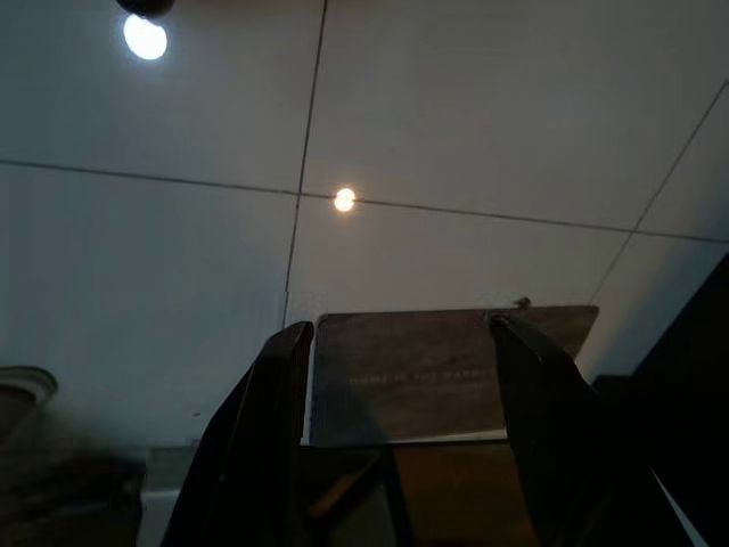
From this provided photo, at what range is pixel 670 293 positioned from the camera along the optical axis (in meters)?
0.91

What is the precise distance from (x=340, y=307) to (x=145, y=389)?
378 millimetres

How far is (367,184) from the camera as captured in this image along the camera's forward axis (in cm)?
65.0

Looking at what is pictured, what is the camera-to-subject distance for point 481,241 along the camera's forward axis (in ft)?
2.46

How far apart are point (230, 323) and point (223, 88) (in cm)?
37.3

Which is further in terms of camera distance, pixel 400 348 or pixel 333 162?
pixel 400 348

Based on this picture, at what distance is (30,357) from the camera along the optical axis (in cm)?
74.6

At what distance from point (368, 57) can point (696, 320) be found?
0.83 meters

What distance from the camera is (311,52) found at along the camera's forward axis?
21.20 inches

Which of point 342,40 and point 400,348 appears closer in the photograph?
point 342,40

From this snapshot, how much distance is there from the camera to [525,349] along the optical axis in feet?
0.30

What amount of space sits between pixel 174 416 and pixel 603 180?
85.5cm

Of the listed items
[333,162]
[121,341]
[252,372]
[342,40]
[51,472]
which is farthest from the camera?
[51,472]

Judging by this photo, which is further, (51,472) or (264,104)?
(51,472)

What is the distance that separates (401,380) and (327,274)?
1.010ft

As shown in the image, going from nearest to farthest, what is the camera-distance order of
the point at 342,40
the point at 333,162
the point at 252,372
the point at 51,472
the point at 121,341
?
the point at 252,372, the point at 342,40, the point at 333,162, the point at 121,341, the point at 51,472

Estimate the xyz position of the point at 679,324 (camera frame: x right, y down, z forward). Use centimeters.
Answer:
(65.6, 12.2, 94.1)

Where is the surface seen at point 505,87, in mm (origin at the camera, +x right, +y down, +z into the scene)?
(187, -233, 598)

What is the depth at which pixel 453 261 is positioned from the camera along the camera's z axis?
760mm

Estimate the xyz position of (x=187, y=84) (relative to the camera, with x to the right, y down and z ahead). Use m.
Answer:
(-0.205, -0.212, 0.537)

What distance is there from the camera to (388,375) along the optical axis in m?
0.89

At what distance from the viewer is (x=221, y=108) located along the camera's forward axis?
0.56m

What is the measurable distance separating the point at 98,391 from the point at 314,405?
0.38m
